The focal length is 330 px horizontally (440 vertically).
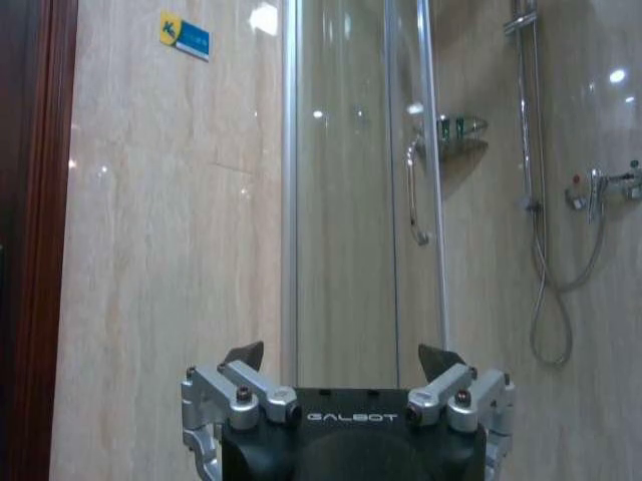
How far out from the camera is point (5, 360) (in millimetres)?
632

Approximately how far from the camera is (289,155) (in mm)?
973

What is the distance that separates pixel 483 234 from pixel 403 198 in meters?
0.848

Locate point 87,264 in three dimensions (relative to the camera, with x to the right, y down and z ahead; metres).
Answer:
(-0.492, 0.033, 0.671)

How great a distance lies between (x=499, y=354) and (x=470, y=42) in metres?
1.006

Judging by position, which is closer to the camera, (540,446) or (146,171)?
(146,171)

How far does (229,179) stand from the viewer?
87.5 centimetres

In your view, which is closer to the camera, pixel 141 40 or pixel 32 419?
pixel 32 419

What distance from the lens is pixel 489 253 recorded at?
1.330 metres

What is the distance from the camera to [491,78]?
1.363m

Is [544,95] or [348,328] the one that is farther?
[544,95]

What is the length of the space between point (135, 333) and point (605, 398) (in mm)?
1353

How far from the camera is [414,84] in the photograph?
2.266ft

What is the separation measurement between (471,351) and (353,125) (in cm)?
93.4

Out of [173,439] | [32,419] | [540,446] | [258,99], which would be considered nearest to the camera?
[32,419]

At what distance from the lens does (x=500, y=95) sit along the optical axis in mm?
1334

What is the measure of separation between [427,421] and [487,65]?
5.034 feet

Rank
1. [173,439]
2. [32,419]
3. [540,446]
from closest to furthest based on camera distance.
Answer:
[32,419] → [173,439] → [540,446]

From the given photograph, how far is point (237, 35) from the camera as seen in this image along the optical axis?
92.9 cm

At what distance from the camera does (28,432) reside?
0.587 m

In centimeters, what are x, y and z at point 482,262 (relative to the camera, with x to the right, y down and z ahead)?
(64.3, 5.9, 134.8)

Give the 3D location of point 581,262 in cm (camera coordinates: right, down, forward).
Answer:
(86.0, 4.8, 109.8)

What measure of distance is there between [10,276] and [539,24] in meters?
1.673
